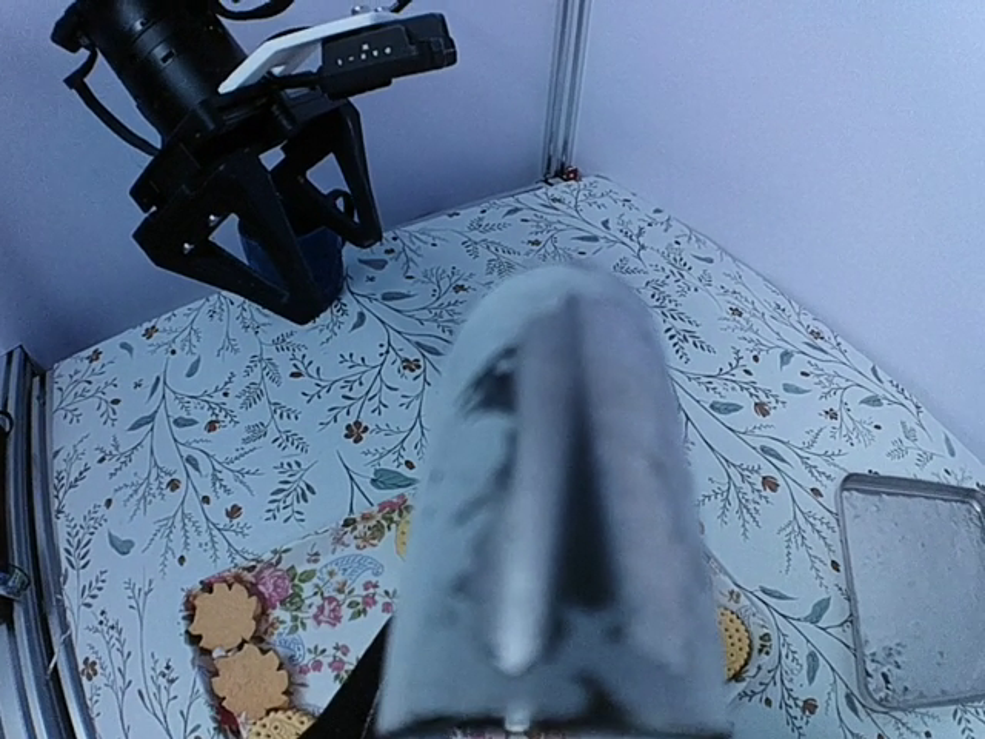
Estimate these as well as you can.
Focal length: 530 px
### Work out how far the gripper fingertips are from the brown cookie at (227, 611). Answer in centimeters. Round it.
About 23 cm

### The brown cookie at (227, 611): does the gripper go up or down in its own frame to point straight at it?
Down

